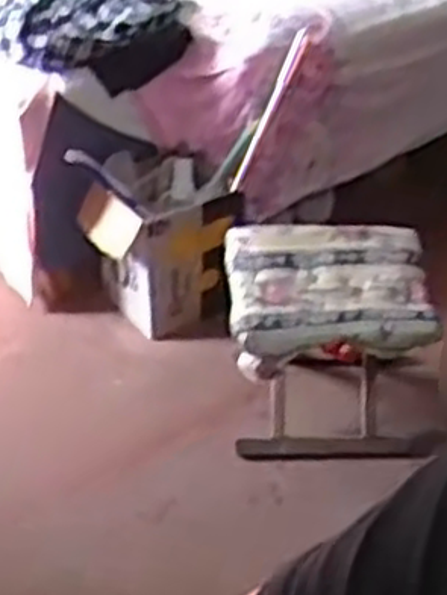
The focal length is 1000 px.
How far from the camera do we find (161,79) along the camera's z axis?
1920 mm

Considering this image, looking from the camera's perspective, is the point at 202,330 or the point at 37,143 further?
the point at 202,330

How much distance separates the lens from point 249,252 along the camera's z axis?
1.69m

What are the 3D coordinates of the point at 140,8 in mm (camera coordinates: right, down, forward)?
(-151, -520, 1926)

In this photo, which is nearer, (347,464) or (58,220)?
(347,464)

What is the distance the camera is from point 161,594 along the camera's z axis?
1487mm

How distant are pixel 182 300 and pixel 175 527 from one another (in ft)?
1.87

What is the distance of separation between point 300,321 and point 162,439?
1.499ft

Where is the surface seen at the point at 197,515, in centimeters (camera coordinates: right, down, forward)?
(-4.2, 34.6, 157.2)

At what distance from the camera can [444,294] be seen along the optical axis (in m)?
2.59

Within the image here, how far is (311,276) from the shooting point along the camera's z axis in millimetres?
1654

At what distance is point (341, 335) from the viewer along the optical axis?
155.5 centimetres

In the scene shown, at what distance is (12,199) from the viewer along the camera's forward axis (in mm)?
1954

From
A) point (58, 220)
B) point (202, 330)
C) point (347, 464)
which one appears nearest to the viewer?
point (347, 464)

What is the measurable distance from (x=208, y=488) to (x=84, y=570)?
0.839 ft

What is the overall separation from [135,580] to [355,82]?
108.2 cm

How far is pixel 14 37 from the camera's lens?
1.76m

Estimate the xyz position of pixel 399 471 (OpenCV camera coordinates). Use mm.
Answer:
(300, 296, 1687)

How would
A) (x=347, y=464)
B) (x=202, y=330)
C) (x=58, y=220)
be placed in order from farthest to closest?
(x=202, y=330), (x=58, y=220), (x=347, y=464)

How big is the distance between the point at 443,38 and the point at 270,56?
44.5cm

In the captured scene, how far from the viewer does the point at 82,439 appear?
185.9 centimetres

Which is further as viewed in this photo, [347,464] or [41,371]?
[41,371]

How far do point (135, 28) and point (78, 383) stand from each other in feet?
2.15
